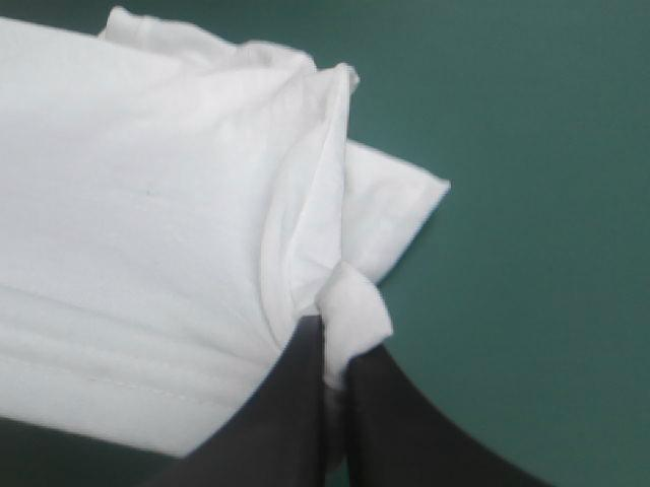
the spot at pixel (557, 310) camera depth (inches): 10.2
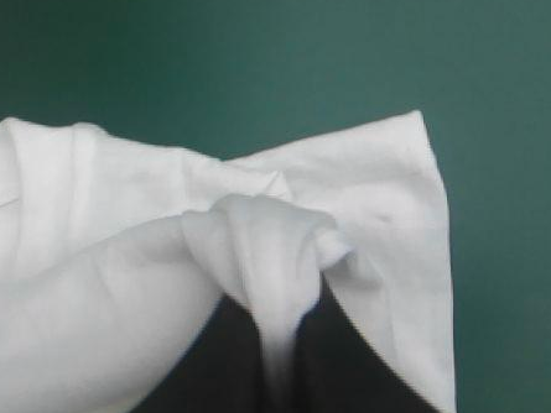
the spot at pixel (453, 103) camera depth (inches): 8.0
